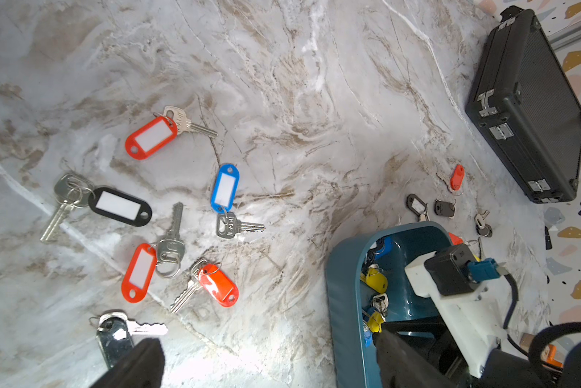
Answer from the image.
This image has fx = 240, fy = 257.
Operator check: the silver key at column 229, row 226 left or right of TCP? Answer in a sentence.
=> With respect to the fingers, the silver key at column 229, row 226 is located on the left.
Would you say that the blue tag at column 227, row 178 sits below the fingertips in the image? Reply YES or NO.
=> NO.
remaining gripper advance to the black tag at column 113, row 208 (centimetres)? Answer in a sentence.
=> In the gripper's forward direction, the gap from the tips to the black tag at column 113, row 208 measures 12.2 centimetres.
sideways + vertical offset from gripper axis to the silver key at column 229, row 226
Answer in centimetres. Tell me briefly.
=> It's 4.2 centimetres to the left and 3.8 centimetres down.
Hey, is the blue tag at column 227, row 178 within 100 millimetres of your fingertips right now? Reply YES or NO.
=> NO.
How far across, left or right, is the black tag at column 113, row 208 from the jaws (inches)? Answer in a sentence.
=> With respect to the gripper tips, the lateral displacement of the black tag at column 113, row 208 is 5.2 inches to the left.
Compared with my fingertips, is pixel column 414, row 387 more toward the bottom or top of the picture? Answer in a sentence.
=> Pixel column 414, row 387 is nearer the bottom of the picture than the fingertips.
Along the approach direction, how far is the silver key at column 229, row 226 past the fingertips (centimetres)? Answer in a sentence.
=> The silver key at column 229, row 226 lies ahead of the gripper tips, along the gripper axis, by 15.3 centimetres.
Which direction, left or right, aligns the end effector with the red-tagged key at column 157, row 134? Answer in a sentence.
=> With respect to the fingers, the red-tagged key at column 157, row 134 is located on the left.
